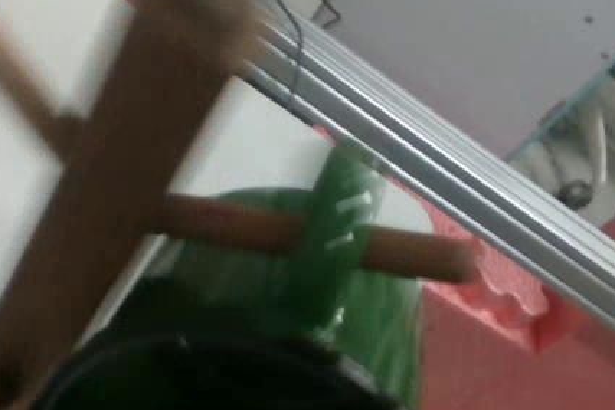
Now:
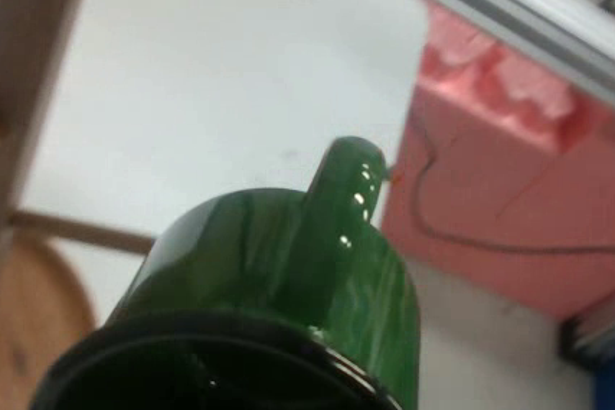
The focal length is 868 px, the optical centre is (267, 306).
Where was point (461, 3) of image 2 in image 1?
[449, 203]
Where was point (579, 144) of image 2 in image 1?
[555, 344]
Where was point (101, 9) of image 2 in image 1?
hidden
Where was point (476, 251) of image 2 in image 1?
out of view
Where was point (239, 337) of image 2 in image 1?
moved
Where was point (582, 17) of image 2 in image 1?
[566, 227]
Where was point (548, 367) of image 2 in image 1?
out of view
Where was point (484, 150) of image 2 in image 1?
[458, 340]
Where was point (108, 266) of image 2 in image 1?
out of view
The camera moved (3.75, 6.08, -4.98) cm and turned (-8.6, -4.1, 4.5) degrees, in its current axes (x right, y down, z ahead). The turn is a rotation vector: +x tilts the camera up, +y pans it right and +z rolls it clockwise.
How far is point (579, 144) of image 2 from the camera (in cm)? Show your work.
In image 1: (555, 344)
Lens distortion: small
Corrected for the turn = (555, 344) rotated by (8.6, 4.1, -4.5) degrees = (625, 187)
Disparity in x = 625 - 579 = 46 px
Pixels from centre = 625 - 267 = 358 px
Depth = (focal length * move right - pixels from centre * move ahead) / disparity = (868 * 3.75 - 358 * (-4.98)) / 46 = (3255 - (-1782.84)) / 46 = 5037.84 / 46 = 109.5 cm
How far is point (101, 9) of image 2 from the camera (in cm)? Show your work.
In image 1: hidden, so can't triangulate
Estimated depth ≈ 59.4 cm
